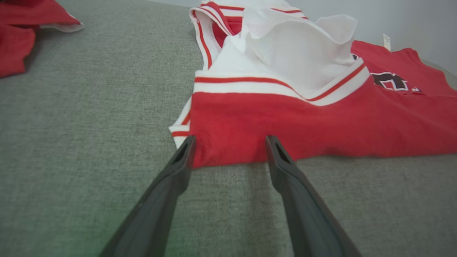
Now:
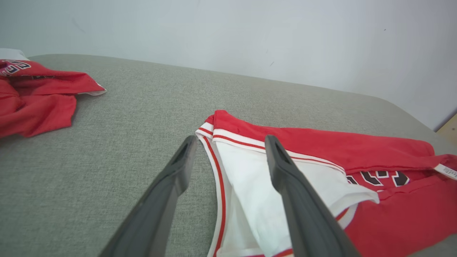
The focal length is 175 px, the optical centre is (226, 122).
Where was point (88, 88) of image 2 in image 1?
[53, 18]
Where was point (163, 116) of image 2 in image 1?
[163, 61]
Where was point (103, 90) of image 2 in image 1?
[77, 23]
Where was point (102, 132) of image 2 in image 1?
[70, 81]
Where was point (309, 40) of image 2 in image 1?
out of view
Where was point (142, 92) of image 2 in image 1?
[134, 29]
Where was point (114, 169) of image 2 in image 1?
[84, 138]
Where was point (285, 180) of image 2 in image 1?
on the gripper
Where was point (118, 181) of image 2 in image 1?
[88, 159]
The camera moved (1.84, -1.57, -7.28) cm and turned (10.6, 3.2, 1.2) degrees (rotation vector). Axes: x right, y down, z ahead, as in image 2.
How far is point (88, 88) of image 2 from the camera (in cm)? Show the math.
Match in image 1: (53, 18)
Lens distortion: too large to triangulate
Depth ≈ 21.5 cm
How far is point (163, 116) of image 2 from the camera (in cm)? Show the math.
Match in image 1: (163, 61)
Lens distortion: small
With the camera's turn undone = (163, 61) rotated by (-10.6, -3.2, -1.2) degrees = (154, 96)
Parallax in y = 96 - 116 = -20 px
Pixels from centre = 96 - 122 = -26 px
Depth = (focal length * move down - pixels from centre * move ahead) / parallax = (175 * (-1.57) - (-26) * (-7.28)) / (-20) = (-274.75 - 189.28) / (-20) = -464.03 / (-20) = 23.2 cm
